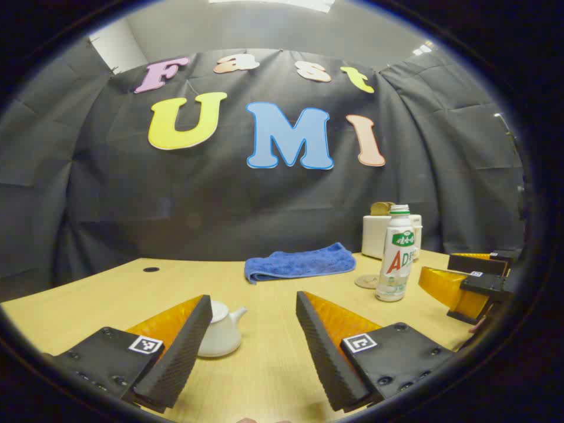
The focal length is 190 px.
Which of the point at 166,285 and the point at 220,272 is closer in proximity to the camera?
the point at 166,285

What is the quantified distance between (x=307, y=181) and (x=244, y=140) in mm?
251

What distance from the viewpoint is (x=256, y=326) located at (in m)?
0.222

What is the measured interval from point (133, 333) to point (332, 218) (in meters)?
0.623

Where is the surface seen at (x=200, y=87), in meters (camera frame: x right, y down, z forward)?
(-0.283, -0.540, 0.517)

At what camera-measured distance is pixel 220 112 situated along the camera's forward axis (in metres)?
0.537

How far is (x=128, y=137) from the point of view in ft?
1.553

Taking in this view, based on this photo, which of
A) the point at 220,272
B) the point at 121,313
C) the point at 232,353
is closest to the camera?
the point at 232,353

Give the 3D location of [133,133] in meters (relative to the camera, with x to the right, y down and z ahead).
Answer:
(-0.528, -0.339, 0.476)

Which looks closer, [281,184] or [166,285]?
[166,285]

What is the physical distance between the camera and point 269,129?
22.45 inches

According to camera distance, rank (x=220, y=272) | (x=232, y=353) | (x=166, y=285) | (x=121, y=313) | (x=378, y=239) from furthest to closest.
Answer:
(x=378, y=239), (x=220, y=272), (x=166, y=285), (x=121, y=313), (x=232, y=353)

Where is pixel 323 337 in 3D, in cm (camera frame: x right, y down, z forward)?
(2.4, 7.3, 7.5)

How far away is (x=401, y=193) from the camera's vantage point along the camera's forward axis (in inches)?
26.75

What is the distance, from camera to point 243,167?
0.564m

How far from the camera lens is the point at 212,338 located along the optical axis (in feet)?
0.437

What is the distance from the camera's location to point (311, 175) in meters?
0.605

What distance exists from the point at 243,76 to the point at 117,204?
0.728 m

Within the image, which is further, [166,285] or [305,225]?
[305,225]

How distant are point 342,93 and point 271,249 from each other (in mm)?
762

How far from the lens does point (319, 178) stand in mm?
611

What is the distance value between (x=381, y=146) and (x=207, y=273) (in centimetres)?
80.5

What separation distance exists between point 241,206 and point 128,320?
1.530 ft
